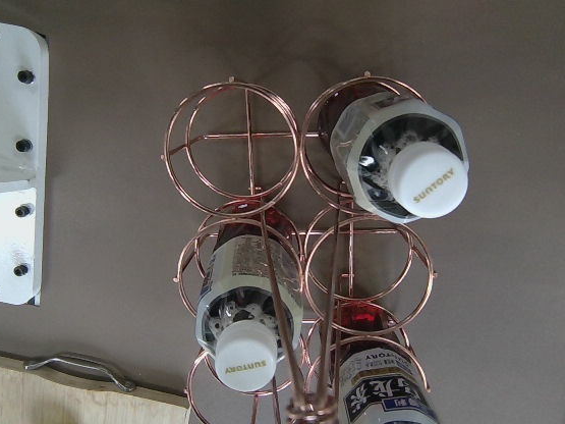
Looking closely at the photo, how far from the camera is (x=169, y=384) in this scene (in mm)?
476

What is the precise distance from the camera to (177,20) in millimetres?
392

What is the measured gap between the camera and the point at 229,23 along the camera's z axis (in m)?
0.389

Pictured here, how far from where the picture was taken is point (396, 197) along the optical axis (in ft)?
0.788

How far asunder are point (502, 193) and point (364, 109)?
0.186m

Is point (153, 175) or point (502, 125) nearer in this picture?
point (502, 125)

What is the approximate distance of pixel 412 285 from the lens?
43.2 cm

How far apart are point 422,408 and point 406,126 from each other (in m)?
0.177

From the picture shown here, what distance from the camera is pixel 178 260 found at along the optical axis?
0.443 metres

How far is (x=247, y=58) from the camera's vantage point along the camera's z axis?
0.394 m

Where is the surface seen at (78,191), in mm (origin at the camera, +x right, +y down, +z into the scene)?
(-186, -19, 433)

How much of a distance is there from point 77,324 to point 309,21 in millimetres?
357

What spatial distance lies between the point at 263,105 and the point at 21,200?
9.16 inches

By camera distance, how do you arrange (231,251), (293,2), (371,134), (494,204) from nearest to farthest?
(371,134)
(231,251)
(293,2)
(494,204)

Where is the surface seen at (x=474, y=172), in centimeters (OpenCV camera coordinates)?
(16.3, -3.3, 40.3)

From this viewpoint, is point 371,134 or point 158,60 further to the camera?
point 158,60

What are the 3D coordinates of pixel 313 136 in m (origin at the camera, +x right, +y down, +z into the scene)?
(0.025, -0.062, 0.387)

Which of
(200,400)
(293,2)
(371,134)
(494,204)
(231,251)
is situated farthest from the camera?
(200,400)

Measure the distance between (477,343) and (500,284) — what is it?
6.1 cm

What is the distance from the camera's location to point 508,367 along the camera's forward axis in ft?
1.458

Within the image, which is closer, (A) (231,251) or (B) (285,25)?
(A) (231,251)

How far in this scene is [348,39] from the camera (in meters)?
0.385

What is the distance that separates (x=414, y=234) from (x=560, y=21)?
0.659ft
